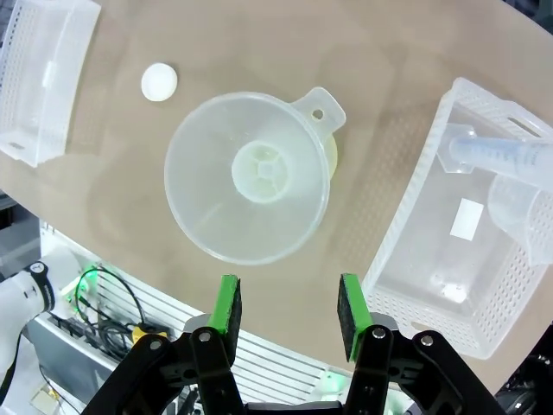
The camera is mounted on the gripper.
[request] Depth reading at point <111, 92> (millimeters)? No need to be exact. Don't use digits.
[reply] four hundred ten millimetres
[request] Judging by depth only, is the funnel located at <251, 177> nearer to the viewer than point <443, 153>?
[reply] yes
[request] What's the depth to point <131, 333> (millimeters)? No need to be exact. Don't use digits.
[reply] six hundred seventy-one millimetres
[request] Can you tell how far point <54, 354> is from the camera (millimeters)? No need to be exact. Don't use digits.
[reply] seven hundred eighty-four millimetres
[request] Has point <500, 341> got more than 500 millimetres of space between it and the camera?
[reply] no
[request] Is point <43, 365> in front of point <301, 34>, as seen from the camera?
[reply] no
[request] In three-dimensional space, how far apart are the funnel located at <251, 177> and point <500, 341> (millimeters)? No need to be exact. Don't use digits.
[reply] three hundred seventy-four millimetres
